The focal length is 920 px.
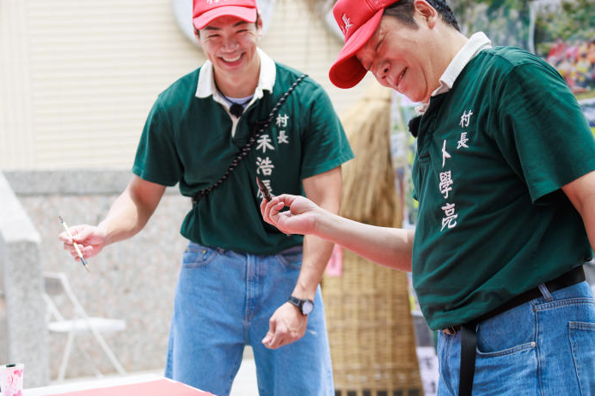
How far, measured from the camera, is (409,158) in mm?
5886

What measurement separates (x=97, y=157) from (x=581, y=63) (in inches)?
290

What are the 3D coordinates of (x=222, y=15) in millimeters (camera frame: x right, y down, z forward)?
(-256, -625, 3130)

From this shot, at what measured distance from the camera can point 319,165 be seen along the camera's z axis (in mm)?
3378

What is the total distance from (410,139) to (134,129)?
6.04 metres

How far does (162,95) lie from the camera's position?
3.49 meters

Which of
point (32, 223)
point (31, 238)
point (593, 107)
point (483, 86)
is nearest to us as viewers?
point (483, 86)

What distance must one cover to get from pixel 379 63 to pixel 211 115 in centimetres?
112

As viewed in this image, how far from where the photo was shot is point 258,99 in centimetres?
335

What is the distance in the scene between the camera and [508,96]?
7.15ft

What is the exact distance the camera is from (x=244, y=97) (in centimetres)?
343

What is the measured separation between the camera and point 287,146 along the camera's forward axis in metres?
3.38

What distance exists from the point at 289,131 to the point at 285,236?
390 millimetres

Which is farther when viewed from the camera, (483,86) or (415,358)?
(415,358)

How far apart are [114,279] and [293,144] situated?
584 centimetres

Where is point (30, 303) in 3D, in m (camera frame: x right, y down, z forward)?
(-2.09, 0.83, 7.14)

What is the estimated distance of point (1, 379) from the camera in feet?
9.88

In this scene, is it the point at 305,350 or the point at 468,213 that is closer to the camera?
the point at 468,213

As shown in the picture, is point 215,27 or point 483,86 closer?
point 483,86

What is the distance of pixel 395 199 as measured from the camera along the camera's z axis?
6.88 metres

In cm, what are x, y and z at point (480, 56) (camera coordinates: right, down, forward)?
(46, -36, 232)

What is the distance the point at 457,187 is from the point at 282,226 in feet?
1.93

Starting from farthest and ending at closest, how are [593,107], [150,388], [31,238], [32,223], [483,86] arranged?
[32,223] > [31,238] > [593,107] > [150,388] > [483,86]
